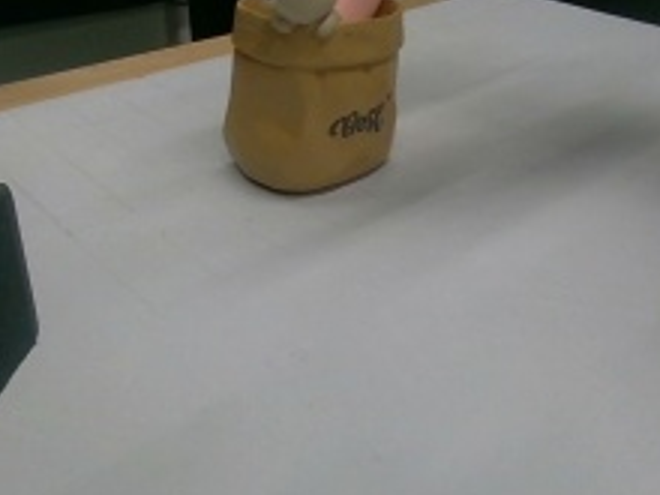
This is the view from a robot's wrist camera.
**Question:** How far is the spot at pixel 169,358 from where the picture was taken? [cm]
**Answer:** approx. 21.3 centimetres

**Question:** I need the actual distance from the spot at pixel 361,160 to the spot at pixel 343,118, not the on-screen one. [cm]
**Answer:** approx. 2.7 centimetres

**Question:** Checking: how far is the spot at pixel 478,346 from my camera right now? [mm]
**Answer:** approx. 222 millimetres

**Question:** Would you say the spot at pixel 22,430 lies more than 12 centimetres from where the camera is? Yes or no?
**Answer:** yes

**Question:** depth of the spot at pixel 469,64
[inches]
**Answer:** approx. 18.6 inches

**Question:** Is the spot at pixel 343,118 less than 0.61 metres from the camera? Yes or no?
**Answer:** yes

